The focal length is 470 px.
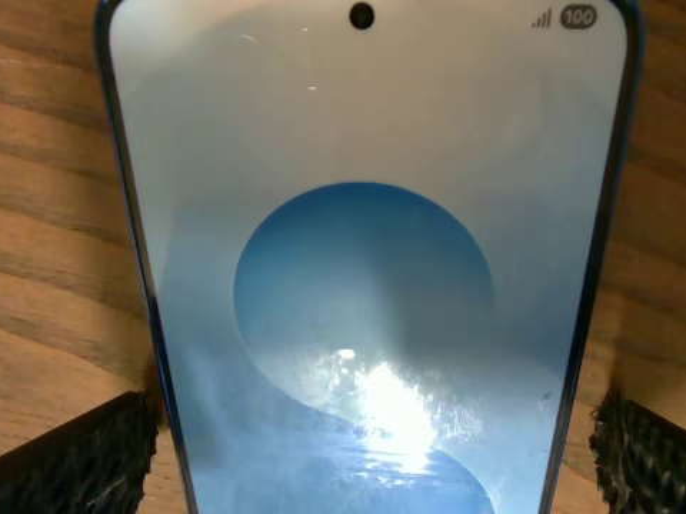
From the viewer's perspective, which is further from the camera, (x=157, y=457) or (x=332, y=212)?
(x=157, y=457)

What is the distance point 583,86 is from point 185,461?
0.10 metres

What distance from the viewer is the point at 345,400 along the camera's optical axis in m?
0.09

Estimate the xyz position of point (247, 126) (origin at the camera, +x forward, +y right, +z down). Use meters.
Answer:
(0.069, -0.014, -0.019)

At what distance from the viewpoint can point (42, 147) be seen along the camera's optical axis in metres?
0.08

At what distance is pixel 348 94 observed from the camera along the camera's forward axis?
0.217 feet

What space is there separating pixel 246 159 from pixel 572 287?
5.6 cm

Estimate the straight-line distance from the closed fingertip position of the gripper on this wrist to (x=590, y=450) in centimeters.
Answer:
4.8

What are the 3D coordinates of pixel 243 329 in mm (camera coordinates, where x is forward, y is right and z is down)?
(82, -17, 13)

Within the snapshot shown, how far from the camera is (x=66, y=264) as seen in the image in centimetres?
9.1

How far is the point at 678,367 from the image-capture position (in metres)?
0.09

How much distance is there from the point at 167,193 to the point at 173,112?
0.01 metres

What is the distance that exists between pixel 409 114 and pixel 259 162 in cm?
2.3

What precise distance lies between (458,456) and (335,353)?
33 millimetres

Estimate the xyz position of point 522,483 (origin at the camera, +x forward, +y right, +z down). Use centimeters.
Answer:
(9.0, 3.6, 4.5)

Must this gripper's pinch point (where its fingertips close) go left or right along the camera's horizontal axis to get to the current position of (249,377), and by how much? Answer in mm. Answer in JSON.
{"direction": "left", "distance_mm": 23}

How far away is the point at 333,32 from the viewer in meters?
0.06

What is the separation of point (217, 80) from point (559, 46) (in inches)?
1.89

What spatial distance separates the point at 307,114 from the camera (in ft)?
0.22

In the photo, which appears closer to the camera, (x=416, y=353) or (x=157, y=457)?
(x=416, y=353)

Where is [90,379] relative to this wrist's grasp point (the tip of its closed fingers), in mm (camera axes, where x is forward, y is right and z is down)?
(5, -59, -8)

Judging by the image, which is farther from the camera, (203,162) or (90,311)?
(90,311)

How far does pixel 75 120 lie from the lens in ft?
0.27

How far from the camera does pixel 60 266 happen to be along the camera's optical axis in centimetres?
9.1
